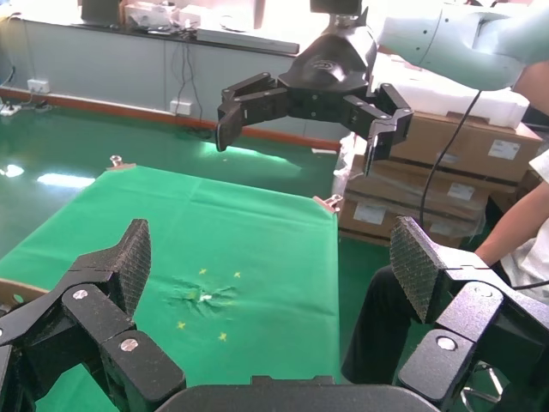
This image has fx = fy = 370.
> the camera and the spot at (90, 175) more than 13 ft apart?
no
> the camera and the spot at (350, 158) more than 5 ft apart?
yes
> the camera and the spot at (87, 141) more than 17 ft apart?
no
